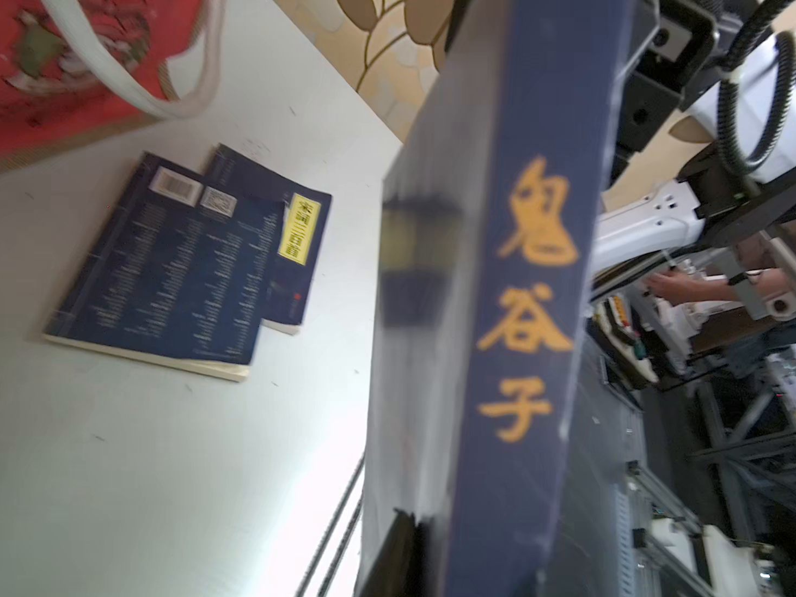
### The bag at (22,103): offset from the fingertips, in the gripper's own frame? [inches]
Using the gripper's own axes, the move from the fingertips to the bag at (22,103) is 11.7 inches left, 4.0 inches up and 8.9 inches forward.

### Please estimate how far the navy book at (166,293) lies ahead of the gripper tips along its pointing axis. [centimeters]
The navy book at (166,293) is 22.1 centimeters ahead.

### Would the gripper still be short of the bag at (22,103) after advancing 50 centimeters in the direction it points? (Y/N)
N

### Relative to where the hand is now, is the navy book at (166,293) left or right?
I'm going with left.

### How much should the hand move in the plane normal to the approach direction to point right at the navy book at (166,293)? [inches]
The gripper should go 9.4 inches left and 1.1 inches down.

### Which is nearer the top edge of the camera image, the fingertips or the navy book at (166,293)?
The navy book at (166,293) is nearer the top of the camera image than the fingertips.

